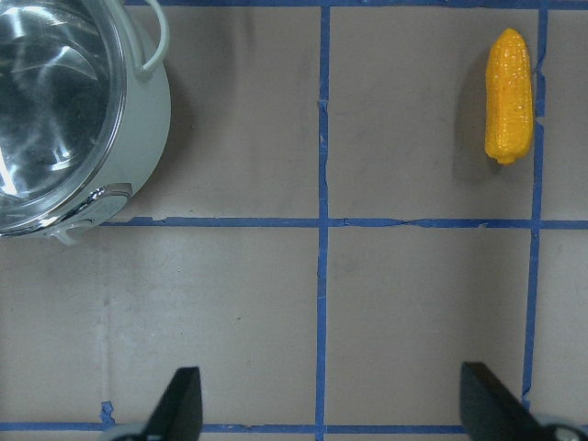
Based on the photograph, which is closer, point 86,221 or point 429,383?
point 86,221

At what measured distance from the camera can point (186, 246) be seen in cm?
47.4

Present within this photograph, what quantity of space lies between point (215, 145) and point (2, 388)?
0.372m

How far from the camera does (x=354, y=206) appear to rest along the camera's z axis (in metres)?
0.471

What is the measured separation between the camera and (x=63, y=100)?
0.411 metres

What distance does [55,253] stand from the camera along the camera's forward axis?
0.474m

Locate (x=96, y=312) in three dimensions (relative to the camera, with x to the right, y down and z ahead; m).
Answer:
(-0.229, 0.107, 0.478)

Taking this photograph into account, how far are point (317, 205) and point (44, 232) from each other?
262 millimetres

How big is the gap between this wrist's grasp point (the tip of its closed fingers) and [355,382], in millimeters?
353

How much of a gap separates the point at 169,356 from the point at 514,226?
415mm

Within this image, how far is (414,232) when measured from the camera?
47.3cm

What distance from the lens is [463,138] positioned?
467 millimetres

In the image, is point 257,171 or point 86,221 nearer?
point 86,221

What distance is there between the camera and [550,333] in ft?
1.578

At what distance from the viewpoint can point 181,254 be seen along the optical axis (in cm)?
47.4

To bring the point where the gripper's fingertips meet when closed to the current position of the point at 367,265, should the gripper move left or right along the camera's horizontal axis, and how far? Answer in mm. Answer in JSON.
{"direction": "right", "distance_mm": 66}

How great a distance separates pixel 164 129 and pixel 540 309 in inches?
17.80

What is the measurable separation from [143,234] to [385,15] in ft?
1.170

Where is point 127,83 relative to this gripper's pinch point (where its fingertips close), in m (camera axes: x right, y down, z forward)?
(-0.145, -0.165, 0.171)

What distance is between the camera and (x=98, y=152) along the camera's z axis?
1.084 feet

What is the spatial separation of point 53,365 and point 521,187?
56.4cm

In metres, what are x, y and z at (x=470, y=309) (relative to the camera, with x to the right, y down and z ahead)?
(0.193, 0.103, 0.479)

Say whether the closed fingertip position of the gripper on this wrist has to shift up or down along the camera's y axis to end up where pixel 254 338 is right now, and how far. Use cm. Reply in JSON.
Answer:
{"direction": "down", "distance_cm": 7.7}

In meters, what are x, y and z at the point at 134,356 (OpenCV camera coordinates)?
(-0.187, 0.158, 0.482)

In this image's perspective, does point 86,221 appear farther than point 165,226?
No
